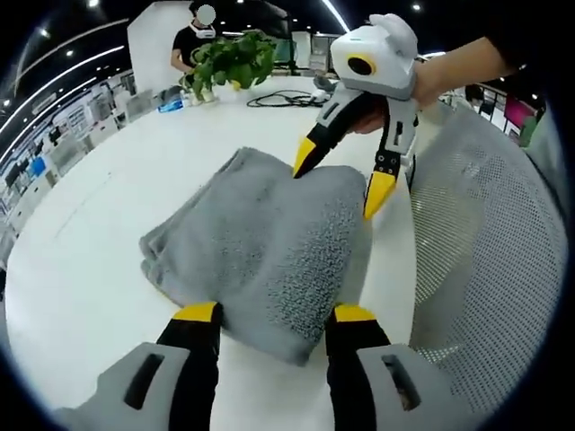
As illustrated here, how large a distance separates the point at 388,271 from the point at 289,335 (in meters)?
0.120

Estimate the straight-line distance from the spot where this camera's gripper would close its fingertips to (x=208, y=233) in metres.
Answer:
0.071

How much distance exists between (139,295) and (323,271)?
173mm

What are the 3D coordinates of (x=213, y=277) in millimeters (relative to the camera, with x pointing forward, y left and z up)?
(123, 48, -41)

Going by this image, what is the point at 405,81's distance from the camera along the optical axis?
0.107 meters

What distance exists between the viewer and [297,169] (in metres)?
0.206

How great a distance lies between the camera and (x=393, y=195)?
0.761ft

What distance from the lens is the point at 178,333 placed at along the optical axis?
0.067 m

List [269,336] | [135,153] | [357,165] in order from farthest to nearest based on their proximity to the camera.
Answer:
1. [135,153]
2. [357,165]
3. [269,336]

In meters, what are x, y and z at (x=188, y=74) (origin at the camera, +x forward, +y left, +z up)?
(0.512, 0.359, 0.554)

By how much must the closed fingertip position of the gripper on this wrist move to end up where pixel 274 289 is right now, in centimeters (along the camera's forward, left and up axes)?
(-1.7, 0.2, 0.8)

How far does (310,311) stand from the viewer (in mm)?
95

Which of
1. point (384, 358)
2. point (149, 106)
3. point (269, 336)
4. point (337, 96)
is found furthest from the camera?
point (149, 106)

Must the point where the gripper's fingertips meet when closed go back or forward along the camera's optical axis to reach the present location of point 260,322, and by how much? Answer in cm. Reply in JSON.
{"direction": "back", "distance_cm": 3.0}

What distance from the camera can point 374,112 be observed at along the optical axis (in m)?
0.184

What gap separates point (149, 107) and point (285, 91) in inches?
93.13

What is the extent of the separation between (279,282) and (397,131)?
0.545ft

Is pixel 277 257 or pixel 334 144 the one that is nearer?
pixel 277 257

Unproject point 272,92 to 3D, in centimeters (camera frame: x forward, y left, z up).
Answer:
(70.1, 3.8, 54.7)

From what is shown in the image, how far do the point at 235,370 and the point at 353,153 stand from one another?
1.136ft

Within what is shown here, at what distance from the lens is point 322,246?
12.4 centimetres

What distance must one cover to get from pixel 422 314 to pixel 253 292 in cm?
14.9

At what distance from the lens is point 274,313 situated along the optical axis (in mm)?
96

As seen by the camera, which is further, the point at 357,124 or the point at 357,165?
the point at 357,165

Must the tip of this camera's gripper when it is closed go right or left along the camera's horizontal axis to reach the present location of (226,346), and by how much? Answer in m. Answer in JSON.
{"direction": "left", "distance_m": 0.039}

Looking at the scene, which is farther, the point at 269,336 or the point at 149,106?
the point at 149,106

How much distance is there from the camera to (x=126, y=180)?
282mm
